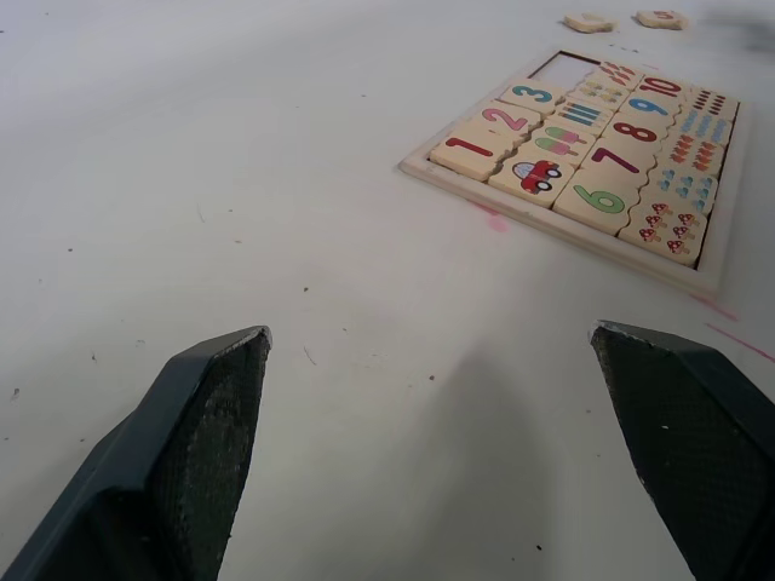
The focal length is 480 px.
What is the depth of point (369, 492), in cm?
10.9
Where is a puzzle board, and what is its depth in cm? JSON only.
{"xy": [612, 156], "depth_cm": 22.3}
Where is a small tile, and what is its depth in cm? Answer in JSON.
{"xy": [596, 200], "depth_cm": 19.6}
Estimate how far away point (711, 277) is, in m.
0.173
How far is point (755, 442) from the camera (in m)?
0.060
